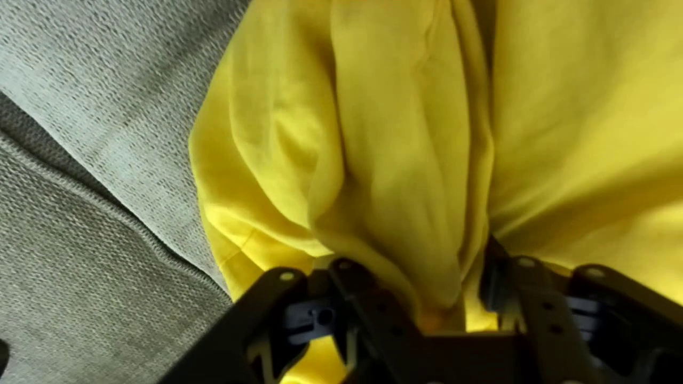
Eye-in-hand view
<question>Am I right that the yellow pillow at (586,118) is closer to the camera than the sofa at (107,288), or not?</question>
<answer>yes</answer>
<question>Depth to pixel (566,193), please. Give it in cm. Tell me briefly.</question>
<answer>Along the camera's viewing axis, pixel (566,193) is 14.1 centimetres out.</answer>
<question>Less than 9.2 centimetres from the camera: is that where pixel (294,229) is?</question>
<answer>no</answer>
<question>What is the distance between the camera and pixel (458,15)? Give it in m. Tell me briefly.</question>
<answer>The range from the camera to pixel (458,15) is 0.131 metres.</answer>
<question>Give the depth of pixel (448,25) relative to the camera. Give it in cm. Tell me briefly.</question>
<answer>Pixel (448,25) sits 12.5 centimetres from the camera.</answer>
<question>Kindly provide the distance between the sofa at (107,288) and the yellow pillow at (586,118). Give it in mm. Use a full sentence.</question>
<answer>A straight line from the sofa at (107,288) to the yellow pillow at (586,118) would be 312 millimetres long.</answer>
